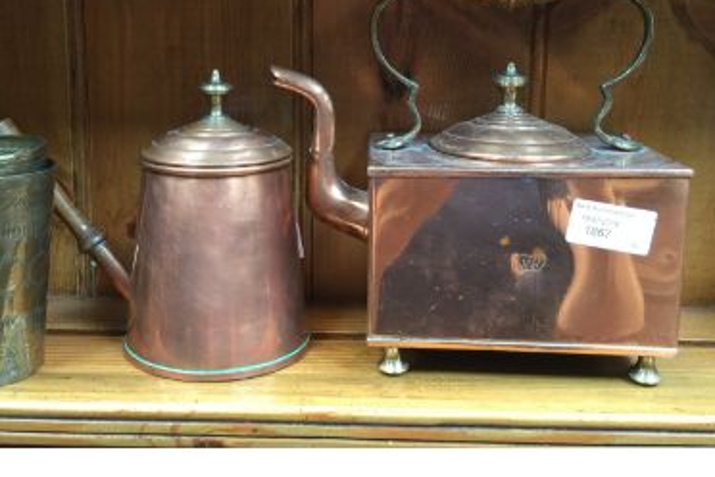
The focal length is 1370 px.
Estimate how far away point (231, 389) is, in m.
0.897
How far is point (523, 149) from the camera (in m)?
0.887
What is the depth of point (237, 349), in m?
0.907
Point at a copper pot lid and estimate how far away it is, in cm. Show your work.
Position in the image: (510, 131)
Edge pixels: (433, 137), (587, 145)
Apparent size = sqrt((587 - 433)^2 + (145 - 137)^2) = 154 px
Actual size ≈ 10.0 cm
Depth = focal length * actual size / apparent size = 1370 * 10.0 / 154 = 89.0 cm
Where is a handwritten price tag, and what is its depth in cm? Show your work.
Position in the image: (610, 227)
Edge pixels: (569, 220), (652, 233)
Apparent size = sqrt((652 - 569)^2 + (233 - 220)^2) = 84 px
Actual size ≈ 5.3 cm
Depth = focal length * actual size / apparent size = 1370 * 5.3 / 84 = 86.4 cm
